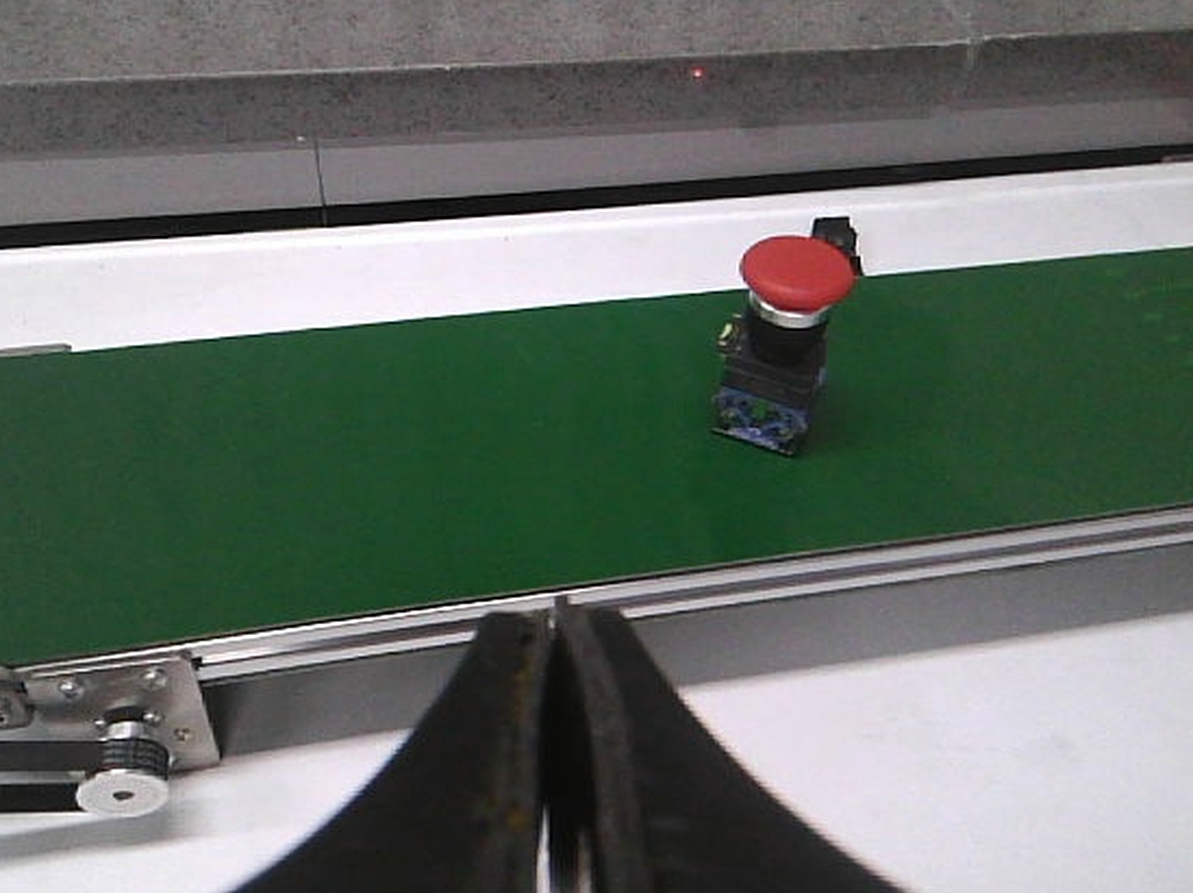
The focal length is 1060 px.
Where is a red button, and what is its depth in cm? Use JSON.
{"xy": [794, 272], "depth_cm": 35.2}
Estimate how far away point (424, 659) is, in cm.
41.4
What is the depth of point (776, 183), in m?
0.661
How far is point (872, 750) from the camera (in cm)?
39.2
